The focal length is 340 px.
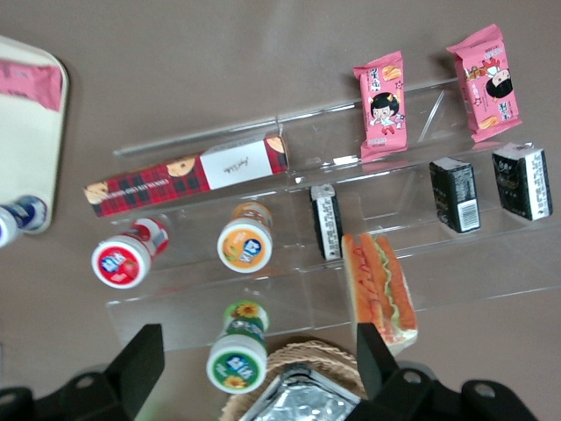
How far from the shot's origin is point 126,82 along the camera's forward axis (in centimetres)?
45.7

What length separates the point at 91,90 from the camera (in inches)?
18.16

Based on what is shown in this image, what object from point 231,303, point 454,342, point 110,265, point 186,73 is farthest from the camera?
point 454,342

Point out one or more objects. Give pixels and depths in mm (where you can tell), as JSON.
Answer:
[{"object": "small black box", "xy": [324, 222], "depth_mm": 359}, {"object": "wedge-shaped sandwich", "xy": [379, 294], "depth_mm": 296}, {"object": "clear acrylic stepped rack", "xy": [491, 264]}]

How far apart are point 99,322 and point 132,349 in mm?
538

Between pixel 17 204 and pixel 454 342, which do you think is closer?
pixel 17 204

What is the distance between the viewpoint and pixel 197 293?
381 millimetres

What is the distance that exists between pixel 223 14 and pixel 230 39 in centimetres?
3.1

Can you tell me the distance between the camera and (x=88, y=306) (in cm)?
55.8

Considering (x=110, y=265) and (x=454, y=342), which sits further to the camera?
(x=454, y=342)

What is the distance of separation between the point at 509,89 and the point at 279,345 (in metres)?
0.488

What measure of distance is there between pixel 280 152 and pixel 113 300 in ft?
1.293

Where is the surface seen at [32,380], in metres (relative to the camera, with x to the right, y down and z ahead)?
(-0.453, 0.305, 0.603)

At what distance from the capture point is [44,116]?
0.471 metres

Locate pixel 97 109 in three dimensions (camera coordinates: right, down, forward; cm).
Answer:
(-26.1, -14.2, 46.8)

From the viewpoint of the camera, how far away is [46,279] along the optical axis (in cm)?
54.6

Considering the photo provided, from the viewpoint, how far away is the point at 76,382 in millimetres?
95

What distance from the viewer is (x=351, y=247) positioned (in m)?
0.341
